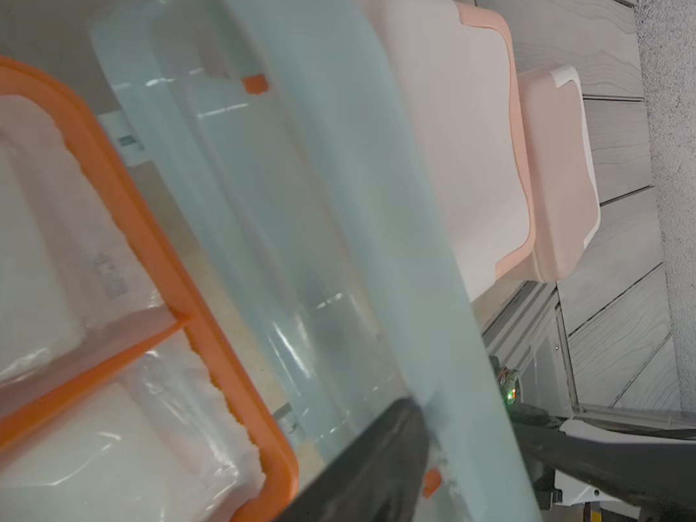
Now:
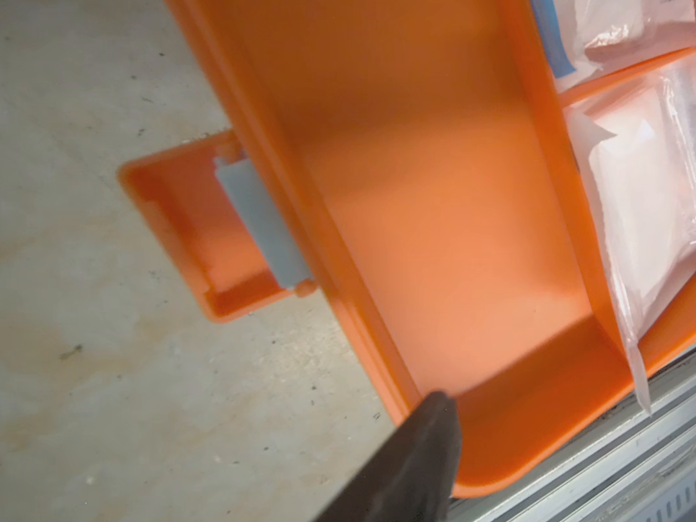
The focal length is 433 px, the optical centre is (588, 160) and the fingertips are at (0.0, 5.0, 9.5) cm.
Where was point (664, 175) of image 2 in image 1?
[152, 459]
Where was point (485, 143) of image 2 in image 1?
out of view
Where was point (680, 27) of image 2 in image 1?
[144, 315]
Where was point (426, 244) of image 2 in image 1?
out of view
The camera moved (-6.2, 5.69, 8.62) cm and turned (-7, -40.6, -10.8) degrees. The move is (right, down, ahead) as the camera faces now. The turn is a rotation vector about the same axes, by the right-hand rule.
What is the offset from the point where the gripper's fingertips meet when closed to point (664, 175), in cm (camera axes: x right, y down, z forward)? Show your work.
In image 1: (152, 459)
Lens distortion: small
With the camera's turn undone = (152, 459) rotated by (7, 40.6, 10.8) degrees = (536, 278)
Shift in x = 536 - 664 = -128 px
Pixels from centre = 536 - 588 = -52 px
Depth = (focal length * move right - pixels from centre * move ahead) / shift = (433 * (-6.2) - (-52) * 8.62) / (-128) = (-2684.6 - (-448.24)) / (-128) = -2236.36 / (-128) = 17.5 cm
Right of the camera = (x - centre x) * depth / focal length = (664 - 588) * 17.5 / 433 = 3.1 cm
Down from the camera = (y - centre y) * depth / focal length = (175 - 160) * 17.5 / 433 = 0.6 cm
Offset = (right, down, depth) - fingertips = (3.1, 0.6, 17.5) - (0.0, 5.0, 9.5) = (3.1, -4.4, 8.0) cm
If I closed now, would that point be between the fingertips? no
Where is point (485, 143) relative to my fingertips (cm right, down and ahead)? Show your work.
In image 1: out of view, so can't triangulate
Depth by eye: about 15.3 cm
Right of the camera = (x - centre x) * depth / focal length = (485 - 588) * 15.3 / 433 = -3.6 cm
Down from the camera = (y - centre y) * depth / focal length = (143 - 160) * 15.3 / 433 = -0.6 cm
Offset = (right, down, depth) - fingertips = (-3.6, -0.6, 15.3) - (0.0, 5.0, 9.5) = (-3.6, -5.6, 5.8) cm
If I closed now, would that point be between the fingertips? no
